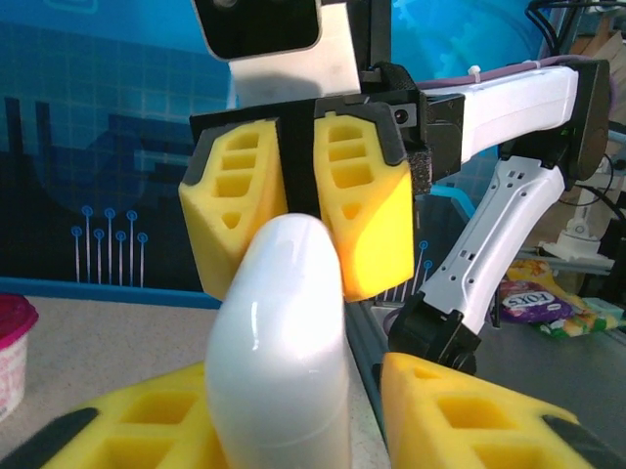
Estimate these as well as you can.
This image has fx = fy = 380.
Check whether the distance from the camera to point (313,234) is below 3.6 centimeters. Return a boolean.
false
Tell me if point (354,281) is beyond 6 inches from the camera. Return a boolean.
false
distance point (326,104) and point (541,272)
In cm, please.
~92.5 centimeters
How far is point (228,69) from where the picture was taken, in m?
~0.609 meters
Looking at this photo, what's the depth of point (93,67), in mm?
~586 millimeters
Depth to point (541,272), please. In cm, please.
~88.2 centimeters
